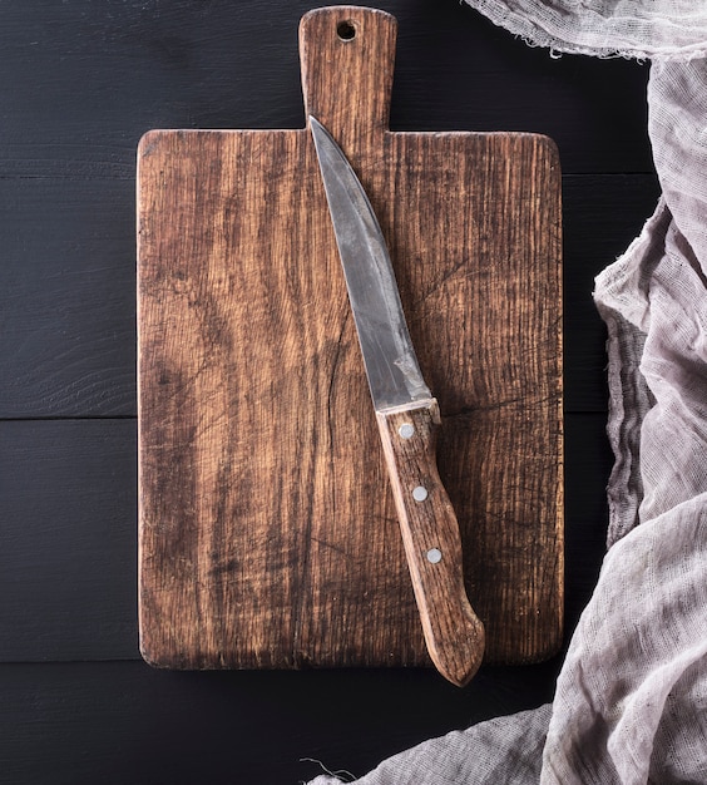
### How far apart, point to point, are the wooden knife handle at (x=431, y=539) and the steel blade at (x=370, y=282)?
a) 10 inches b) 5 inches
b

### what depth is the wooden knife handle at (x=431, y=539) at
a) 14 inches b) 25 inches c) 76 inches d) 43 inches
b

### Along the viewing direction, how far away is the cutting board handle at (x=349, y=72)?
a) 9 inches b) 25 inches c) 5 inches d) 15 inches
b

